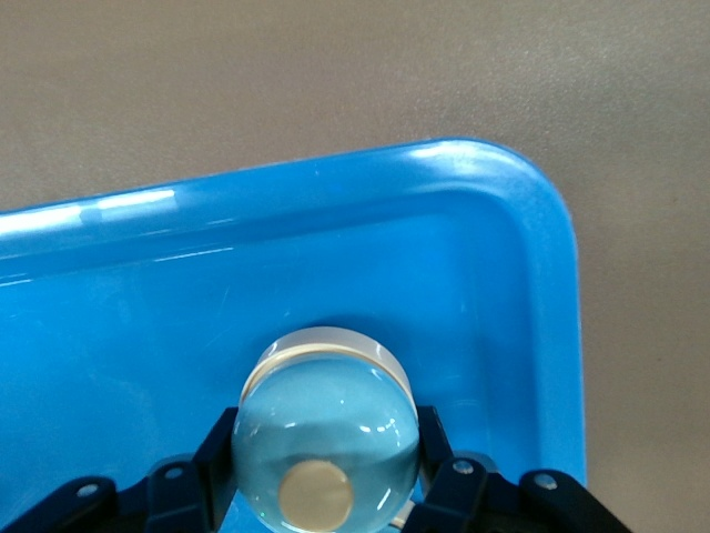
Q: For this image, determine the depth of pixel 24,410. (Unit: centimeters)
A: about 16.9 centimetres
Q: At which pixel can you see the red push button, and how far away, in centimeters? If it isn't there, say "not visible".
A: not visible
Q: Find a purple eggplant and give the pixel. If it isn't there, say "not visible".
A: not visible
